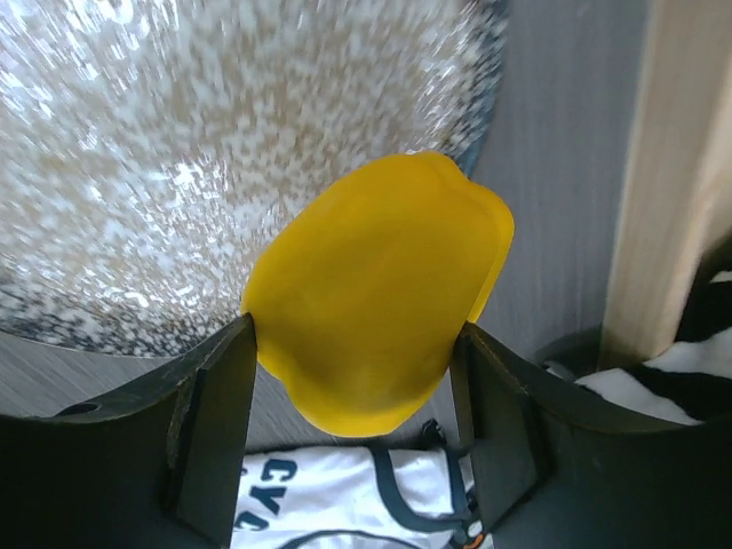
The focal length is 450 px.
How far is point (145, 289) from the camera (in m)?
0.221
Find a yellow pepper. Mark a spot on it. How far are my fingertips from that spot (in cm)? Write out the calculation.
Where the fingertips would meet: pixel (359, 328), depth: about 14.9 cm
Yellow pepper: pixel (378, 297), depth: about 13.2 cm
Forward = object depth - fingertip depth = 13.2 - 14.9 = -1.7 cm
Right of the fingertips: about 0.6 cm
Down from the fingertips: about -1.1 cm
Distance = sqrt(forward^2 + right^2 + down^2) = sqrt((-1.7)^2 + 0.6^2 + (-1.1)^2) = 2.1 cm
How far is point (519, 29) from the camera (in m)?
0.215
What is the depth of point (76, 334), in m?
0.213
